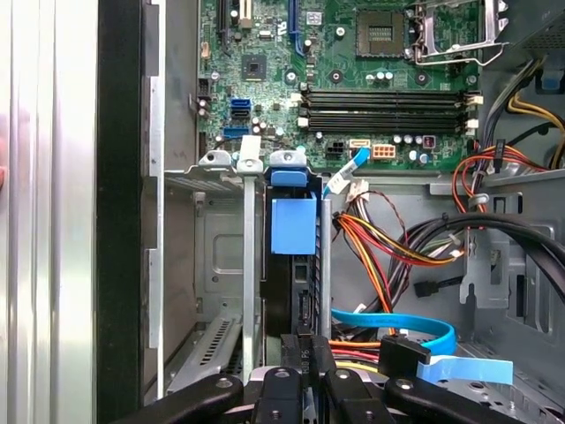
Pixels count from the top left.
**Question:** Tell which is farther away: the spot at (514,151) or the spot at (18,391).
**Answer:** The spot at (18,391)

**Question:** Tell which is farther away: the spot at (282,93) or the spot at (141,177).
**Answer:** The spot at (282,93)

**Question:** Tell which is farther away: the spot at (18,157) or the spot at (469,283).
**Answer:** The spot at (18,157)

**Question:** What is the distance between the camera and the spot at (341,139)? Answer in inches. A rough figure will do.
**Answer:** 12 inches

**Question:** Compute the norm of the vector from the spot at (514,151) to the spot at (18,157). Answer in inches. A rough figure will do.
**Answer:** 17 inches

